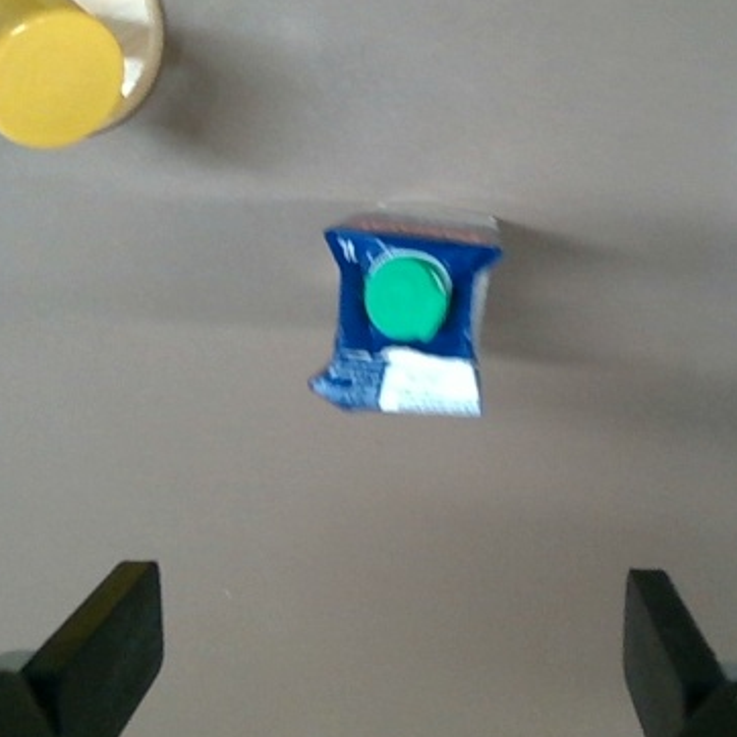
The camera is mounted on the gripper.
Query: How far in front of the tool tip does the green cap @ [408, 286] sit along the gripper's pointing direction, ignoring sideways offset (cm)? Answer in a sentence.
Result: Counting only the direction the gripper points, the green cap @ [408, 286] is ahead of the jaw tips by 14.2 cm.
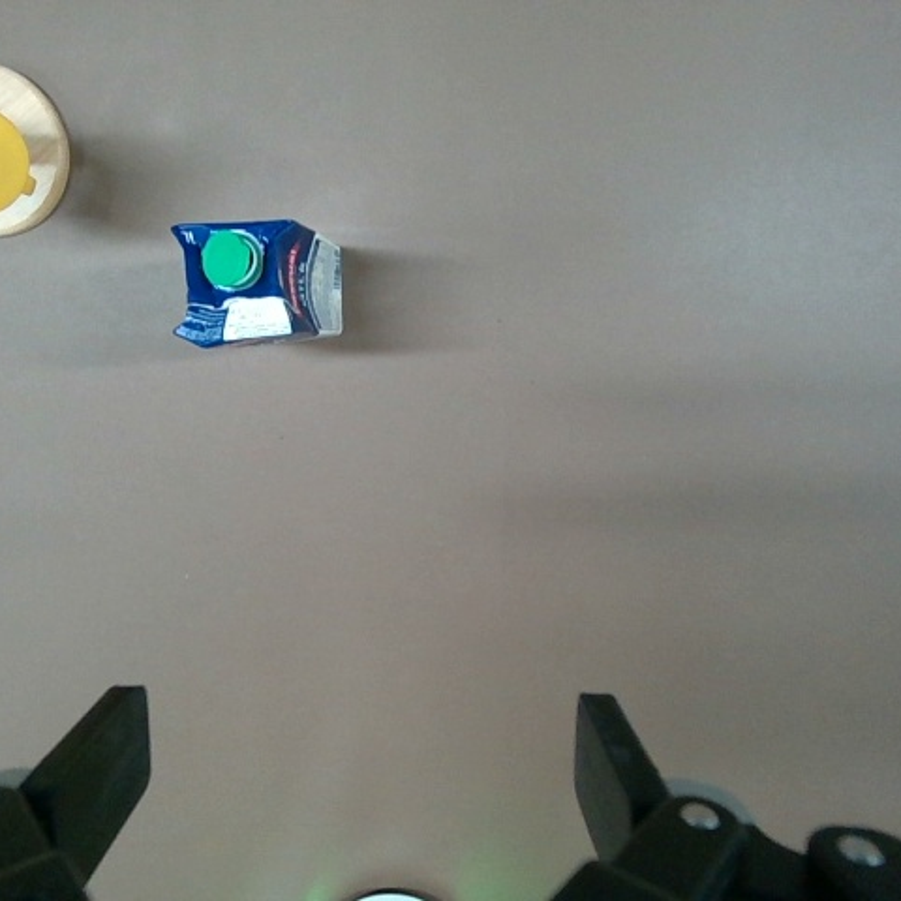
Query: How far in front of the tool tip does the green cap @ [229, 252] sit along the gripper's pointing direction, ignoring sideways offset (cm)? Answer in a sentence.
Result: Counting only the direction the gripper points, the green cap @ [229, 252] is ahead of the jaw tips by 24.7 cm.
